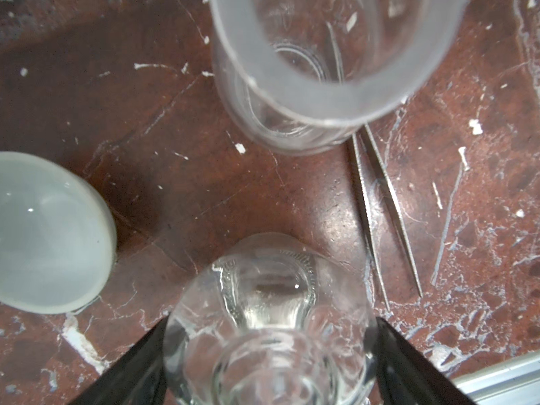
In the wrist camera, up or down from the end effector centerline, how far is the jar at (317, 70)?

9.1cm up.

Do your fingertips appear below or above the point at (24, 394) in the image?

Above.

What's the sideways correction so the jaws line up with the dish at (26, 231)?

10.8cm left.

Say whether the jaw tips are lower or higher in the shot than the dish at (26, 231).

Lower.

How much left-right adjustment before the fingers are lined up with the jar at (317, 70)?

2.2cm right.

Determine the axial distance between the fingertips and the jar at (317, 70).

About 5.7cm.

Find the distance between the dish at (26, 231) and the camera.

About 10.1cm.

